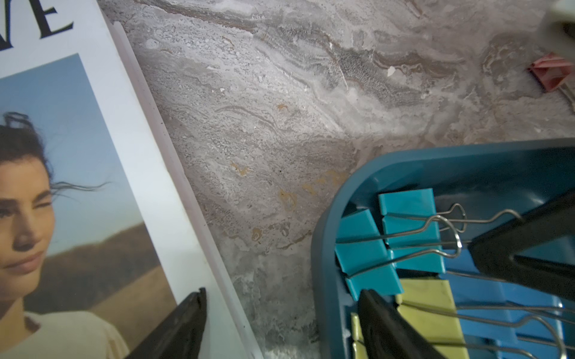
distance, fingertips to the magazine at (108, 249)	83 millimeters
